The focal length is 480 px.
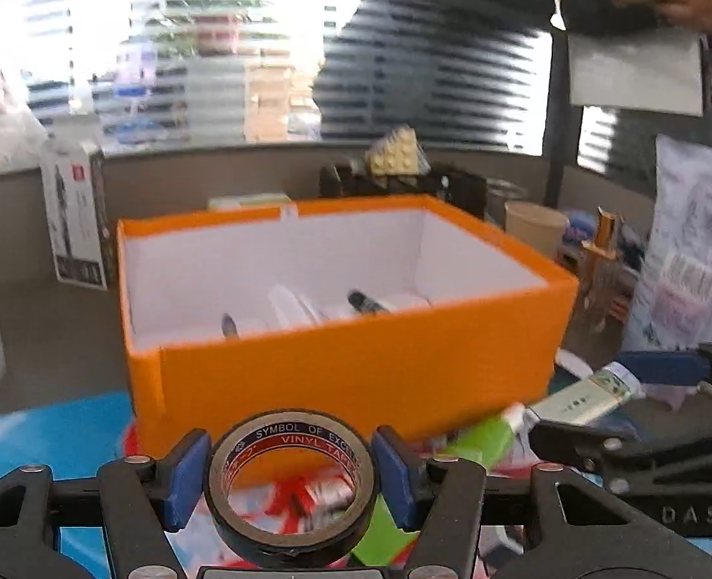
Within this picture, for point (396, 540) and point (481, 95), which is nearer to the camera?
point (396, 540)

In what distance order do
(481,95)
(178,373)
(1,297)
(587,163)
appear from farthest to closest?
(587,163)
(481,95)
(1,297)
(178,373)

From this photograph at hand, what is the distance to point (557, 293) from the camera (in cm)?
29.8

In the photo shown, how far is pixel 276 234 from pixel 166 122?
0.21m

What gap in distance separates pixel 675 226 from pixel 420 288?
26.4cm

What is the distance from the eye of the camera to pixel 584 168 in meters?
0.70

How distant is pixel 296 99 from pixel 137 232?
28.1cm

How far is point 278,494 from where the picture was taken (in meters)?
0.25

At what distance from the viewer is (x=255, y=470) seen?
0.816 ft

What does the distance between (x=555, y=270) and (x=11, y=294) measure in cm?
53.3

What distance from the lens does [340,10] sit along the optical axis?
0.51 m

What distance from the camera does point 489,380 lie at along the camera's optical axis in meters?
0.30

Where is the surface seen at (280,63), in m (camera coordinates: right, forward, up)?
(-0.081, 0.509, 0.263)

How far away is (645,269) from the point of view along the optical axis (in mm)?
386

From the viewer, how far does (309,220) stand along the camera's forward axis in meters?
0.41

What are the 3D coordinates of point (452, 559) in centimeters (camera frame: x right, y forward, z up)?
(1.6, 6.3, -4.0)

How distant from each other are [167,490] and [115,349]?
0.32 m

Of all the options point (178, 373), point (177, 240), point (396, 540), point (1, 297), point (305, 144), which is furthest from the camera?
point (305, 144)

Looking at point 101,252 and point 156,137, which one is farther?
point 156,137

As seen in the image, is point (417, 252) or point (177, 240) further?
point (417, 252)

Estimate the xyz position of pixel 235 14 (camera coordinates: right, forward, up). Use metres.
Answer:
(-0.124, 0.462, 0.311)

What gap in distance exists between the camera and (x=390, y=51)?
55.6 cm

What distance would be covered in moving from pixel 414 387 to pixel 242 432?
0.466 feet
